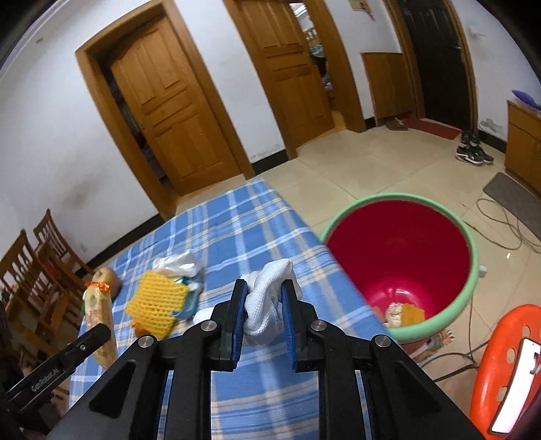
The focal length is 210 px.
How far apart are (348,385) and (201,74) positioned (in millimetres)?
1878

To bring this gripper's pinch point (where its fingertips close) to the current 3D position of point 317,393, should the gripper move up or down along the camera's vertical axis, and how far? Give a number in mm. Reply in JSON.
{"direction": "down", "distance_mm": 104}

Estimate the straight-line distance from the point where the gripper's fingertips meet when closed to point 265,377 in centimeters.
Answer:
10.9

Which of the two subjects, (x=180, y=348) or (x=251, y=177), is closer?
(x=180, y=348)

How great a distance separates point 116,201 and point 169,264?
1883mm

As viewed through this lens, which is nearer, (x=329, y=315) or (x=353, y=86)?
(x=329, y=315)

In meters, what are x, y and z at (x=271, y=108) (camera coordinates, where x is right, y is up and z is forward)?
(0.046, 1.074, 1.596)

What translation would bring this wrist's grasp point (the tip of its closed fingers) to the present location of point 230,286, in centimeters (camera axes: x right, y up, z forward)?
(-4.9, -3.7, 14.1)

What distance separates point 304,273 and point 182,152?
207.8 cm

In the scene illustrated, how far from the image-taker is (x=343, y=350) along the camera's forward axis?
2.39 inches

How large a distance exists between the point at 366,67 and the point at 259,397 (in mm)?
2520

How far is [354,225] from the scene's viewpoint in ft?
1.110

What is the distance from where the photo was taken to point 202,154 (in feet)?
6.318

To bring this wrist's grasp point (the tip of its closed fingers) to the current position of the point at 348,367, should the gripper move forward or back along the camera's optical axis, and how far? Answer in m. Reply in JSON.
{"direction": "back", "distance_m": 0.076}

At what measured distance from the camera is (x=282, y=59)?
62.00 inches

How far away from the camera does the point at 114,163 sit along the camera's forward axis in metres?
1.424

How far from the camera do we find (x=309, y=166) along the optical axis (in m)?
1.692

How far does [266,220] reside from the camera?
353 mm

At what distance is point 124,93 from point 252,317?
243.0cm

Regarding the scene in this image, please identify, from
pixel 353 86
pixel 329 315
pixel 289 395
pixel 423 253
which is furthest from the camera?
pixel 353 86

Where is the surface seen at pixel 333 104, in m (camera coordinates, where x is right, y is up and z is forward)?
(1.005, 1.909, 2.599)

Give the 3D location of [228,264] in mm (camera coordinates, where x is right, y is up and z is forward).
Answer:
(-56, -48, 305)

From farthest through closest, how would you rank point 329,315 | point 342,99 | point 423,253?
point 342,99 → point 423,253 → point 329,315

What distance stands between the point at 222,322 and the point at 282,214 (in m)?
0.281

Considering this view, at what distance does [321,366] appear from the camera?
61 mm

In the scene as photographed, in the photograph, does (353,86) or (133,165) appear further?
(353,86)

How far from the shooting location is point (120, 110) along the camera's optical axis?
5.207 ft
